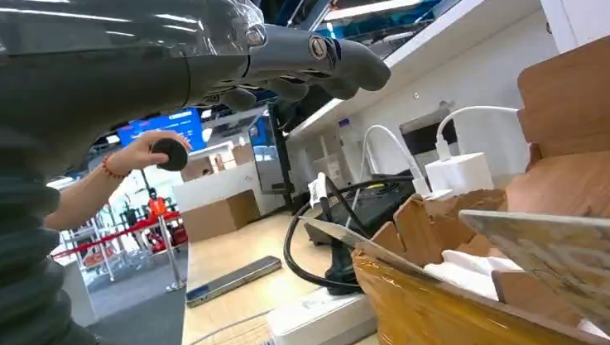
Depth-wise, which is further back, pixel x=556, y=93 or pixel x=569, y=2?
pixel x=569, y=2

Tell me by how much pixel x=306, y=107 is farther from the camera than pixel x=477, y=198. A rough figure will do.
720mm

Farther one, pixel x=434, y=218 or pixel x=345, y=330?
pixel x=345, y=330

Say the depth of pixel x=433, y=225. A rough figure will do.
210mm

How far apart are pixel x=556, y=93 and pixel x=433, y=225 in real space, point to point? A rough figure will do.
109mm

